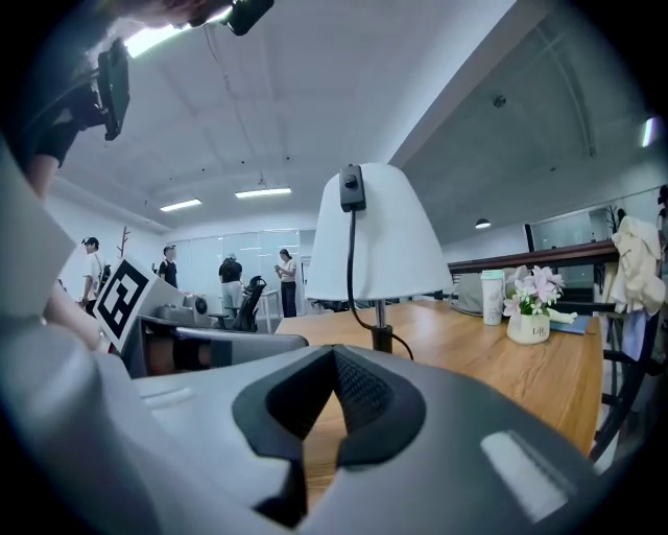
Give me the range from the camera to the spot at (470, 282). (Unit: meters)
0.58 m

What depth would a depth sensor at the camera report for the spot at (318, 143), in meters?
2.67 m

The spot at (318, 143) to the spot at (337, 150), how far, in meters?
0.43 m

